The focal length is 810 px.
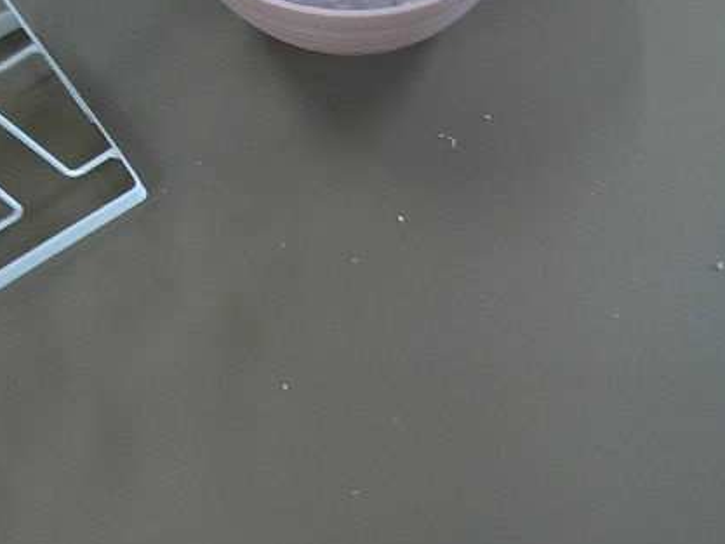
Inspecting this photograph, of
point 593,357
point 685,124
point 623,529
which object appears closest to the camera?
point 623,529

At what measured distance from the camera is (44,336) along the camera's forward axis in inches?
17.03

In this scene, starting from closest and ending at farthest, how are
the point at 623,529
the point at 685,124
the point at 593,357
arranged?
the point at 623,529, the point at 593,357, the point at 685,124

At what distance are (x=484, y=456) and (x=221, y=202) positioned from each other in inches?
7.74

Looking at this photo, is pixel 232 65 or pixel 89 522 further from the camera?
pixel 232 65

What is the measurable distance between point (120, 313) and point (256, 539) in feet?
0.449

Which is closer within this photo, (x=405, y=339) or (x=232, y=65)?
(x=405, y=339)

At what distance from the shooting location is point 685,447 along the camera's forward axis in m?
0.411

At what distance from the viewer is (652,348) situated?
42.6 centimetres

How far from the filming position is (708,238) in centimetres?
44.4

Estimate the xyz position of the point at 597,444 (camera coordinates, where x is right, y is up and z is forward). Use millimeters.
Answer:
(123, -91, 412)

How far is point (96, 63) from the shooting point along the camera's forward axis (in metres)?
0.476

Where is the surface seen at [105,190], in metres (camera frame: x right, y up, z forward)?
(-0.137, 0.043, 0.454)

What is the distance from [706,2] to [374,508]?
14.14 inches

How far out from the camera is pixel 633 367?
0.423 m

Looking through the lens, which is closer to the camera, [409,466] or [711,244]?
[409,466]

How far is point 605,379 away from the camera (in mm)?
422

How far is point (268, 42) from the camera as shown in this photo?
0.480 m

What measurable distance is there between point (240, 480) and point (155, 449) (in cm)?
4.6

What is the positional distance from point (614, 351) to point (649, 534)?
0.097 meters

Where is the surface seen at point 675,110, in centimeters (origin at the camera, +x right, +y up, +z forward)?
(18.3, 9.5, 46.6)

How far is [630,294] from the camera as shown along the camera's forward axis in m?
0.435

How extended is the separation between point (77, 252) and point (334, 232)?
13.5 cm
